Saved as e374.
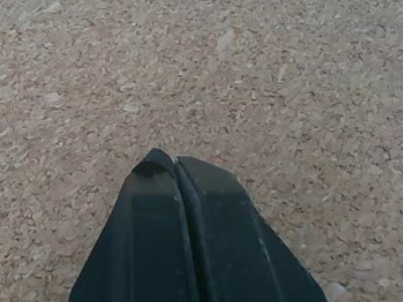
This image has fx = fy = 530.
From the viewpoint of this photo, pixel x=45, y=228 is 99 millimetres away.
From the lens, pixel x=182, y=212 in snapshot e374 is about 78 millimetres away.
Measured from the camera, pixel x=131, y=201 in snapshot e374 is 80 millimetres away.
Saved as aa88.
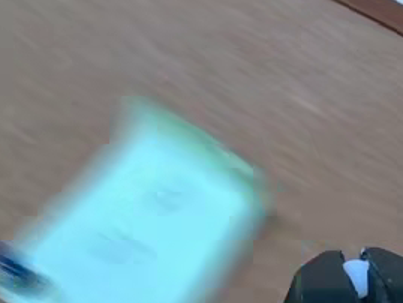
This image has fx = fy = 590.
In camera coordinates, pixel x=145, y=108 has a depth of 208 millimetres.
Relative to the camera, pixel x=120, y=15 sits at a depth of 247 millimetres.
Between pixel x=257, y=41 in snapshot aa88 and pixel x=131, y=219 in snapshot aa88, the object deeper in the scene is pixel x=257, y=41 in snapshot aa88.
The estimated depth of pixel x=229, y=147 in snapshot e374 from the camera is 115 millimetres.
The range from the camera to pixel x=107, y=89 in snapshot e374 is 124 millimetres.
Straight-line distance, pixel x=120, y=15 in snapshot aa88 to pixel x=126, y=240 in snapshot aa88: 111 millimetres.
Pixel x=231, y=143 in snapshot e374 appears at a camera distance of 115 millimetres.
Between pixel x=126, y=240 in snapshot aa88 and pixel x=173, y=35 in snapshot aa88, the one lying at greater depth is pixel x=173, y=35 in snapshot aa88.
